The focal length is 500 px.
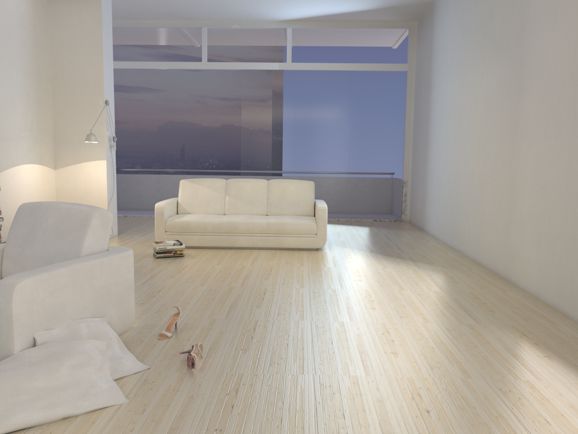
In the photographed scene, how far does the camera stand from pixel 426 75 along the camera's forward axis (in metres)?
8.16

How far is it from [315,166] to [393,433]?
7421 mm

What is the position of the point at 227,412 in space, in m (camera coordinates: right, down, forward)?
(-0.28, 0.88, 2.26)

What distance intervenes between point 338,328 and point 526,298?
1.84 m

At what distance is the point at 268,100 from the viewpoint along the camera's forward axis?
9170 millimetres

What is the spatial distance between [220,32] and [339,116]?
2.77 m

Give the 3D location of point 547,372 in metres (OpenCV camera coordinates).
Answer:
(1.41, 0.85, 2.74)

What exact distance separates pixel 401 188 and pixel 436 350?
21.4 feet

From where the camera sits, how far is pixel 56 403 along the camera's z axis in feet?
7.14

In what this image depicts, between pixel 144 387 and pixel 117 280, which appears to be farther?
pixel 117 280

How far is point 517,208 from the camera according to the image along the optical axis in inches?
182

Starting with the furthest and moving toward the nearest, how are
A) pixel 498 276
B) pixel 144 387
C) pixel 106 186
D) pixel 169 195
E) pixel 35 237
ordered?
pixel 169 195
pixel 106 186
pixel 498 276
pixel 35 237
pixel 144 387

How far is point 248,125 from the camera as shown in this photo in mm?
9238

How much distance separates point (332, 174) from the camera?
9298mm

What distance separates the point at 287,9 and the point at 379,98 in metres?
2.25

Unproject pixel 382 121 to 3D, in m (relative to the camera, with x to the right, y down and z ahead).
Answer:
(1.72, -1.75, 9.16)

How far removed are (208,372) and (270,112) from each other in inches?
279

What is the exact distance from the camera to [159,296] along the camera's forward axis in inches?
162

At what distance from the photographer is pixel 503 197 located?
4967 millimetres

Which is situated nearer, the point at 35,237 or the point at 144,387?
the point at 144,387

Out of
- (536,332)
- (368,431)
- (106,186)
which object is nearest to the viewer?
(368,431)

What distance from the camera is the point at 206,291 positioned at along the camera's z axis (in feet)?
14.0

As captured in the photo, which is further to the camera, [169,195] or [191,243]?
[169,195]
